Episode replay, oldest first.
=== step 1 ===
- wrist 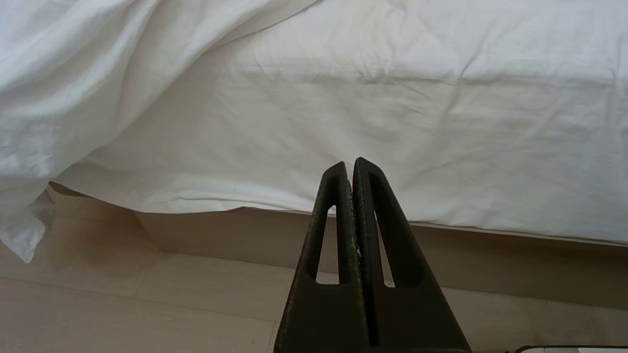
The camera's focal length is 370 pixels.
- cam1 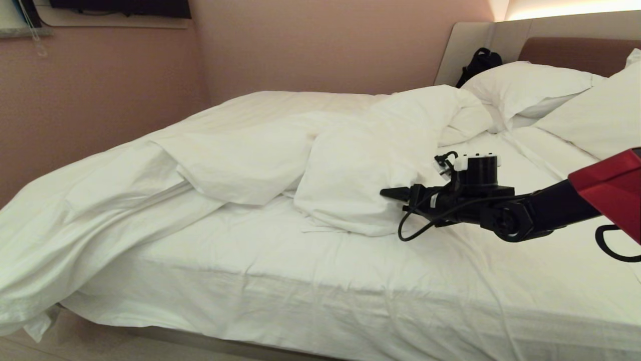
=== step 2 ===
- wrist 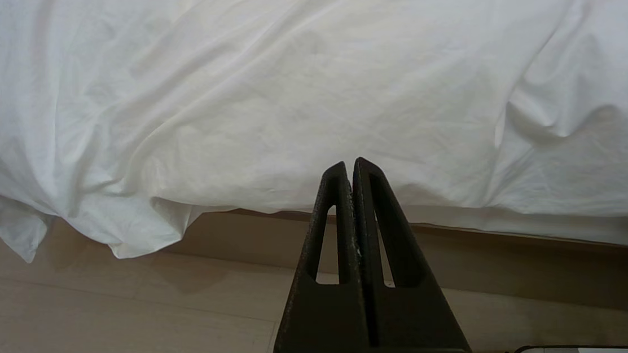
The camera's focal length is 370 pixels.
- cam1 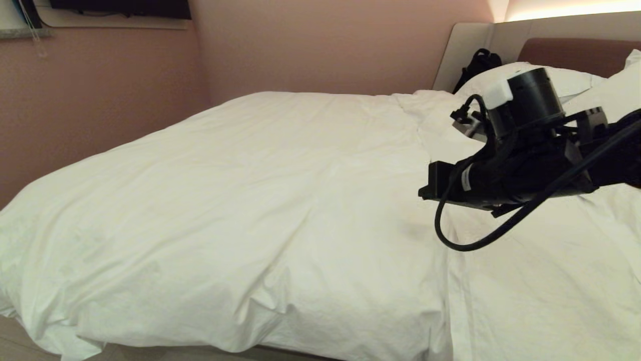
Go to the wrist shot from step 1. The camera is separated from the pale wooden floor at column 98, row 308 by 855mm.
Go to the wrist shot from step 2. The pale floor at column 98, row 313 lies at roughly 850mm from the camera.
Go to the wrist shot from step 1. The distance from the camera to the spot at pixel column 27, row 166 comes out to 398mm.
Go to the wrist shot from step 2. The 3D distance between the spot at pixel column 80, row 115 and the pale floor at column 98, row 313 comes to 612mm.
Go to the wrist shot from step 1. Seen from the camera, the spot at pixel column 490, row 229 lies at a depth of 516mm.
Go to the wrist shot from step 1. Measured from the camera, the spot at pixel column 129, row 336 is 807mm away.
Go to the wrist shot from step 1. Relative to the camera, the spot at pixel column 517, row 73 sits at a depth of 400mm.
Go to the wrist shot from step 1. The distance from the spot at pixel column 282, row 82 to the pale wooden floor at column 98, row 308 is 743mm.
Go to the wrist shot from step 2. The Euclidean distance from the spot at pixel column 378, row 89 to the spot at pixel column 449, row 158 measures 95mm.
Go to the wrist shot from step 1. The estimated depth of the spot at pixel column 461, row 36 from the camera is 419mm.
